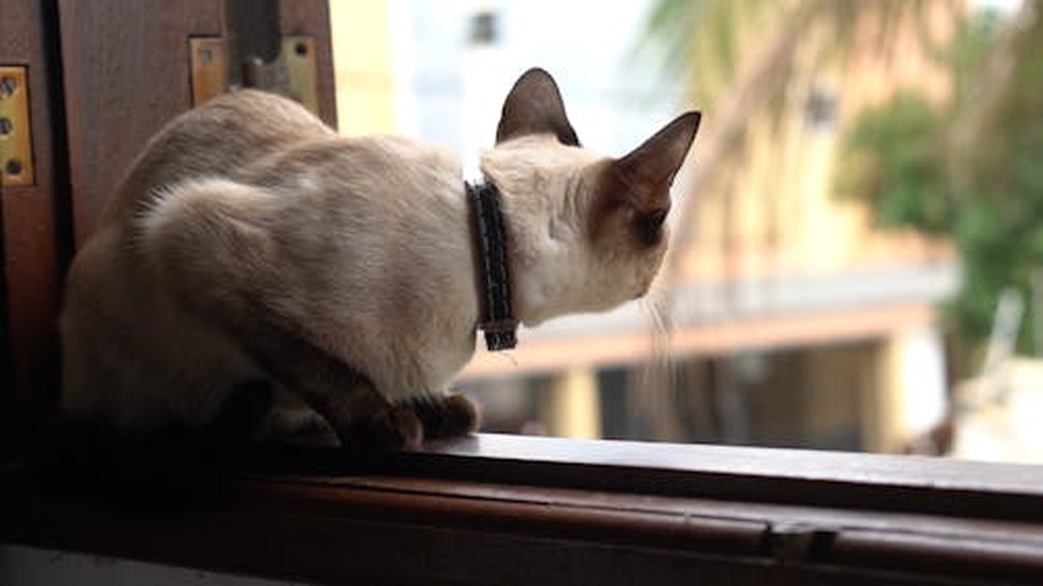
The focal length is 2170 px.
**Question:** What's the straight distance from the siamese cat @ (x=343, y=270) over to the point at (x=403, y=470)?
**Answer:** about 10.4 centimeters

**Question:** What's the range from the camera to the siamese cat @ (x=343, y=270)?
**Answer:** about 107.0 centimeters

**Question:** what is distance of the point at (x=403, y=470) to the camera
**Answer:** about 105.3 centimeters

